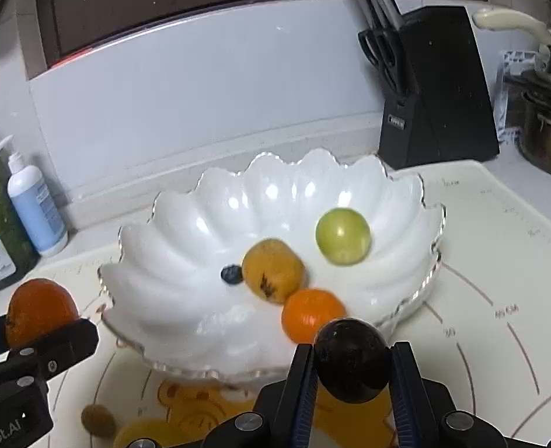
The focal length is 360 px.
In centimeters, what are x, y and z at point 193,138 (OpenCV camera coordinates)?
(-12.3, -12.5, 50.9)

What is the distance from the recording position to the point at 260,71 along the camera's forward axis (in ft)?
1.564

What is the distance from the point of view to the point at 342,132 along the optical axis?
0.526 metres

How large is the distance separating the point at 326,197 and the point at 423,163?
0.168 meters

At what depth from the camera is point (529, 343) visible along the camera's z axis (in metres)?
0.210

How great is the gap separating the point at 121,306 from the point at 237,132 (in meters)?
0.331

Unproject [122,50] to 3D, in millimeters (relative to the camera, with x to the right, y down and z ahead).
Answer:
(-222, -238, 425)

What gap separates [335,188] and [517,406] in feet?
0.884

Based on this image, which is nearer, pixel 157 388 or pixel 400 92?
pixel 157 388

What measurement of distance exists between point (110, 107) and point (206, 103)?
0.144m

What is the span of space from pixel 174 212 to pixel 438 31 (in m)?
0.367

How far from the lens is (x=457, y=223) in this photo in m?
0.353

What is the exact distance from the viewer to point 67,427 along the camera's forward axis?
0.750 ft

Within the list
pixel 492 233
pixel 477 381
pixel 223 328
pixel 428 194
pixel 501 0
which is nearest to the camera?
pixel 477 381

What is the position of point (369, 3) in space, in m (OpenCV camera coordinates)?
(0.101, -0.281, 0.382)

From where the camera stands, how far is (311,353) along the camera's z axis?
111 millimetres

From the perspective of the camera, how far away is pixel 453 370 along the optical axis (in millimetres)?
212

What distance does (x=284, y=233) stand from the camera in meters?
0.380

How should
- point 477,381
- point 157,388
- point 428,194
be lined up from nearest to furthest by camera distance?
point 477,381 < point 157,388 < point 428,194

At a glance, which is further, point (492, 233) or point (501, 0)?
point (501, 0)

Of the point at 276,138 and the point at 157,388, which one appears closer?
the point at 157,388

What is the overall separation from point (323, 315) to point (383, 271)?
9.0 cm

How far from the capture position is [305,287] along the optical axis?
0.312m
